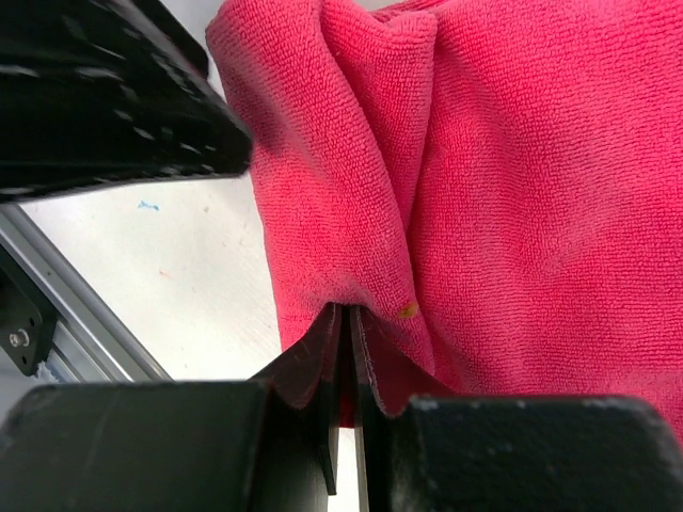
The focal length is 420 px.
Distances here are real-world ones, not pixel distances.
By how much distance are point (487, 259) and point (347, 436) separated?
2.51 inches

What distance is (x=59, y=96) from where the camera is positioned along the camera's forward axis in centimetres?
7.8

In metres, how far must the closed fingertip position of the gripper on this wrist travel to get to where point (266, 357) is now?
0.07

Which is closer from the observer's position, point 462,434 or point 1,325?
point 462,434

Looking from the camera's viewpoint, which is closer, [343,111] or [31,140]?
[31,140]

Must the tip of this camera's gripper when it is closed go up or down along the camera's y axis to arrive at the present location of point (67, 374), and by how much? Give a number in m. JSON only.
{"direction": "down", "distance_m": 0.061}

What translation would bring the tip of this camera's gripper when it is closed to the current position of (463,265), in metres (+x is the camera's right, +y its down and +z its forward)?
(0.035, -0.017, -0.024)

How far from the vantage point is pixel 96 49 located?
77mm

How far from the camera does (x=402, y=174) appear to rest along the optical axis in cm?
12.0

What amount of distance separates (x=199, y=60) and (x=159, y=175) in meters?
0.07

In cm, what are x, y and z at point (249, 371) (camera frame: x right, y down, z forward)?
(-5.1, 5.5, 21.2)

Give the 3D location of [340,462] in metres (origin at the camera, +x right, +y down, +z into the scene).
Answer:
(-0.002, 0.046, 0.097)

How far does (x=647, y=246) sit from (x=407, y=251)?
6.2 centimetres

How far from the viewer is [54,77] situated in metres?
0.08

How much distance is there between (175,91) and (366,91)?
47 mm

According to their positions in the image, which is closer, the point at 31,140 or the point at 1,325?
the point at 31,140

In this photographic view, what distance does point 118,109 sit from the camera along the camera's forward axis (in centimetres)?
8.5

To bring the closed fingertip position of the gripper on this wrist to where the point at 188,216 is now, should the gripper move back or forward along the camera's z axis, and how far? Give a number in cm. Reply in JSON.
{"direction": "forward", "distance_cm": 5.8}

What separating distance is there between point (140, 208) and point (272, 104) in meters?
0.15

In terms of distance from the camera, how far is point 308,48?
0.10 meters

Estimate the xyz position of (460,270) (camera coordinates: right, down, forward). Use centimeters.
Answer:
(3.3, 0.2, 12.5)

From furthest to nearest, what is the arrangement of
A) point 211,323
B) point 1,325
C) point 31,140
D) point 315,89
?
1. point 1,325
2. point 211,323
3. point 315,89
4. point 31,140

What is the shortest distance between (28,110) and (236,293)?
13.3 cm

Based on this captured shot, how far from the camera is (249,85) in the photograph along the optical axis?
113mm

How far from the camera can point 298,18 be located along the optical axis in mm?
98

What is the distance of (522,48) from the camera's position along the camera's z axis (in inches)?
3.99

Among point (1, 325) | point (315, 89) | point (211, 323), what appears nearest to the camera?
point (315, 89)
